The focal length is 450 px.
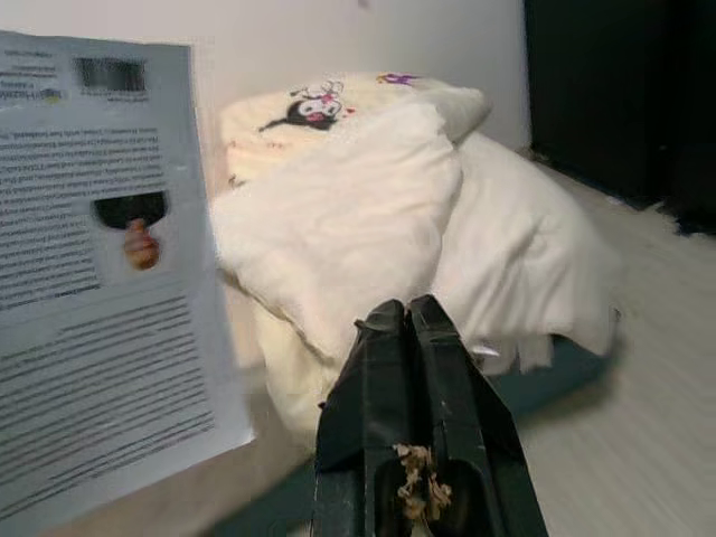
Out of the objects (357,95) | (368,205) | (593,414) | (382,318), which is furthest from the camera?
(357,95)

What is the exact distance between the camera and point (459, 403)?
0.069 m

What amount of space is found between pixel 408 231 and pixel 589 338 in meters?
0.303

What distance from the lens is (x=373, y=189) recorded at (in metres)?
0.701

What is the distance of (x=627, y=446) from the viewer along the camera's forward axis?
807 millimetres

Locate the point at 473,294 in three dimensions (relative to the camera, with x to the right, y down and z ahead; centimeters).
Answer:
(14.8, 4.0, 57.8)

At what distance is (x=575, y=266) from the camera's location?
0.630m

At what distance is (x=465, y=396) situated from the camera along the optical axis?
0.070 m

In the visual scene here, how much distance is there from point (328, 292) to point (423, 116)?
39.1 cm

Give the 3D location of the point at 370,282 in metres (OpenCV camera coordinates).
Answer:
(0.016, 0.023, 0.552)

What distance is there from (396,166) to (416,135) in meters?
0.071

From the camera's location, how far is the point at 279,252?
23.92 inches

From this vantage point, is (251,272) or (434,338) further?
(251,272)

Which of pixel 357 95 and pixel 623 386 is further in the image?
pixel 357 95

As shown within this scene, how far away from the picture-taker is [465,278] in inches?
23.30

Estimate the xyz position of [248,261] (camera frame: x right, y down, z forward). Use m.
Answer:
(-0.142, -0.003, 0.593)

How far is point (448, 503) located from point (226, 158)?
0.995 m

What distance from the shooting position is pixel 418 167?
719mm

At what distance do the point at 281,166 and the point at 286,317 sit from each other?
0.364 meters

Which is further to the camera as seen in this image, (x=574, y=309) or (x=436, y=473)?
(x=574, y=309)

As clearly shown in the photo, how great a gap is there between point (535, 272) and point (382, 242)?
21.3cm

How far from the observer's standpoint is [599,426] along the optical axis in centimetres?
84.0

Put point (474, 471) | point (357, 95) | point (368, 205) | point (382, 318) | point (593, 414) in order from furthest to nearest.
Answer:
point (357, 95), point (593, 414), point (368, 205), point (382, 318), point (474, 471)
